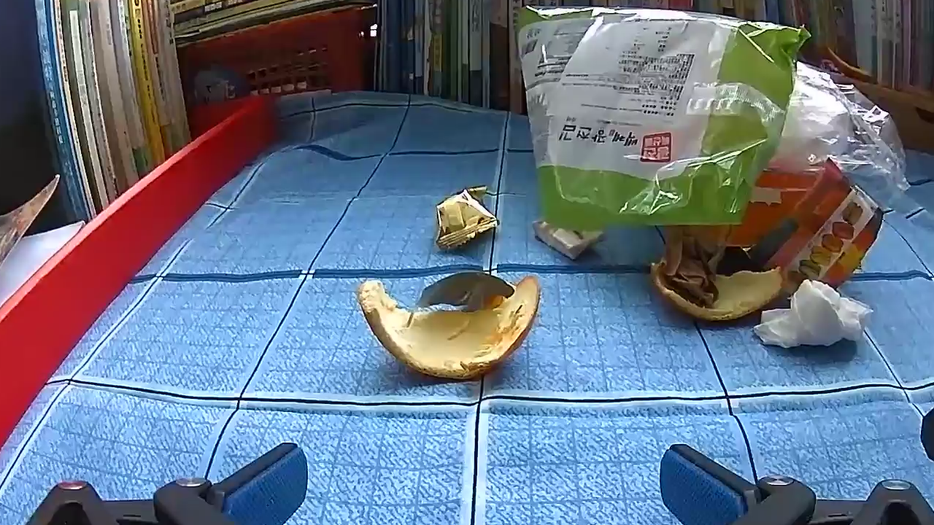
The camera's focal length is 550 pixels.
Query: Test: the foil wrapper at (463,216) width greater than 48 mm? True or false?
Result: False
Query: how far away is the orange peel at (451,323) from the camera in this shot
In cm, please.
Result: That's 26 cm.
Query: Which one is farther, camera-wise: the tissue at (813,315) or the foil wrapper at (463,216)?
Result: I think the foil wrapper.
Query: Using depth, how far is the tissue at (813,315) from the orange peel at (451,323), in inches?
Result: They're about 7 in apart.
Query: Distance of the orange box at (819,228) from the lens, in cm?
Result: About 26 cm from the camera.
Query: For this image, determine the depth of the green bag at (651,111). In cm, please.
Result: About 30 cm.
